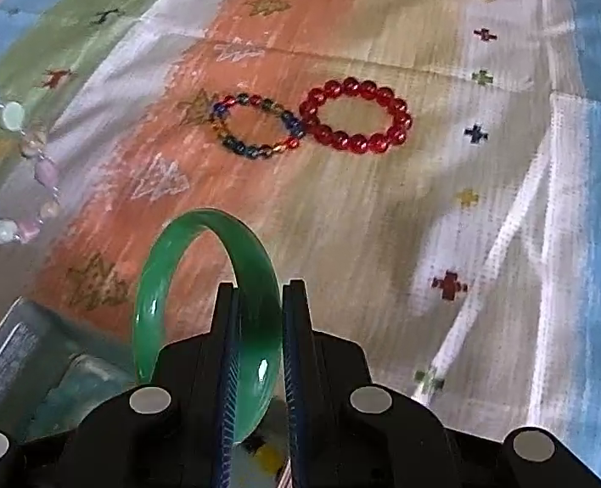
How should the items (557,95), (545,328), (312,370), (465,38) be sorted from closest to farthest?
(312,370) → (545,328) → (557,95) → (465,38)

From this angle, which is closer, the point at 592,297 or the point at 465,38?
the point at 592,297

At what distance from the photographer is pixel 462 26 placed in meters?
0.394

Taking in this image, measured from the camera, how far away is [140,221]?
31.3cm

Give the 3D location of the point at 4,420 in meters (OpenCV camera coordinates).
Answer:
(-0.140, 0.090, 0.214)

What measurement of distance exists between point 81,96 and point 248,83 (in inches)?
5.24

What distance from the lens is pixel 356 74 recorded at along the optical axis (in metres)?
0.370

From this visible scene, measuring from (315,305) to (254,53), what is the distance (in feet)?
0.709

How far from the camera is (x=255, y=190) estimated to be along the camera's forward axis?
323 mm

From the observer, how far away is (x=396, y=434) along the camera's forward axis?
7.5 cm

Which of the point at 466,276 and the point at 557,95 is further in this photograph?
the point at 557,95

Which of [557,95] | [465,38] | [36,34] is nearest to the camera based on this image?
[557,95]

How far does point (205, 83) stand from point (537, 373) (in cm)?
30.1

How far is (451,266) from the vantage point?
0.287m

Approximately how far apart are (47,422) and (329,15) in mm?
371

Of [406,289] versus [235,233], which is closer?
[235,233]

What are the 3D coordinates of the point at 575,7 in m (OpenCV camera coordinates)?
(0.267, -0.214, 0.409)

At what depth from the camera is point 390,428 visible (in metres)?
0.076

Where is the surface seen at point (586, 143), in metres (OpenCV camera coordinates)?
(0.201, -0.064, 0.322)

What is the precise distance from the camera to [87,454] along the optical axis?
6.7cm

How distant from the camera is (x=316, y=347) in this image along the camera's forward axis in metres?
0.098

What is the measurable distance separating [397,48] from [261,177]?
6.28 inches

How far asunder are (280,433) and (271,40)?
304 millimetres
